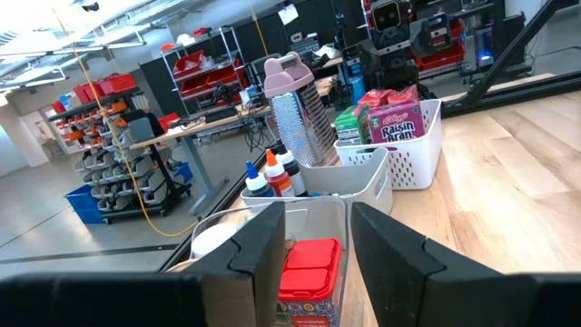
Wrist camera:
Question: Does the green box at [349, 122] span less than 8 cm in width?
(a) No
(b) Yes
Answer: b

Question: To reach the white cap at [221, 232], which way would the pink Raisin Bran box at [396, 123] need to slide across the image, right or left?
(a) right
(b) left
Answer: b

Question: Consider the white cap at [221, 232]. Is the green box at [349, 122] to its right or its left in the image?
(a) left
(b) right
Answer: b

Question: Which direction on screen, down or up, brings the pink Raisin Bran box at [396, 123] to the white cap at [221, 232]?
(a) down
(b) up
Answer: a

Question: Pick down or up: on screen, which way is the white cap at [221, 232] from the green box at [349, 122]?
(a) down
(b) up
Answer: a

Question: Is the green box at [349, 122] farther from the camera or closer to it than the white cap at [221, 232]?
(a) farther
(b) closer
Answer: a

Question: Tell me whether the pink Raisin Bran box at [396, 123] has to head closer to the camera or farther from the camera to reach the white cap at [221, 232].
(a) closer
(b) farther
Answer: a

